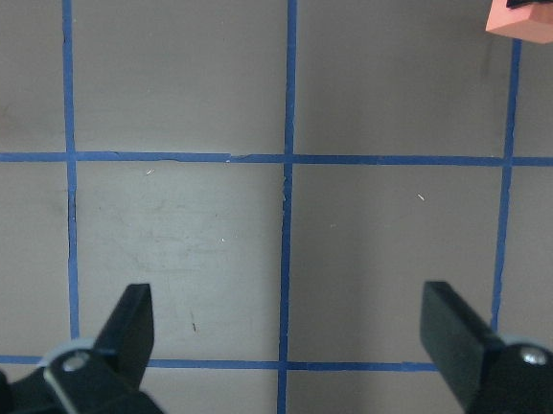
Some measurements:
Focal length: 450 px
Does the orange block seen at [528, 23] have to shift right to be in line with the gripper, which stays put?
no
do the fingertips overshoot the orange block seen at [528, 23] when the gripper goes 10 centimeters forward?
no
